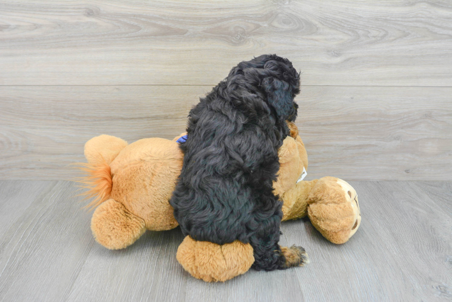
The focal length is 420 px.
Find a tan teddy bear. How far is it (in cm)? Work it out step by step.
Location: (153, 185)
Opposite edges: (88, 192), (358, 215)
Size in pixels = sqrt((358 - 88)^2 + (215 - 192)^2) = 271 px
Real size: about 45.5 cm
Distance = focal length * real size / size in pixels = 420 * 45.5 / 271 = 70.5 cm
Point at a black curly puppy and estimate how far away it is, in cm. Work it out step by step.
Location: (240, 161)
Opposite edges: (227, 242), (251, 60)
Size in pixels = sqrt((251 - 227)^2 + (242 - 60)^2) = 184 px
Real size: about 28.2 cm
Distance = focal length * real size / size in pixels = 420 * 28.2 / 184 = 64.4 cm
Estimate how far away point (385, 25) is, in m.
0.854
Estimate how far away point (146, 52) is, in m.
0.858
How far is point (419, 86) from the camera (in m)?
0.906
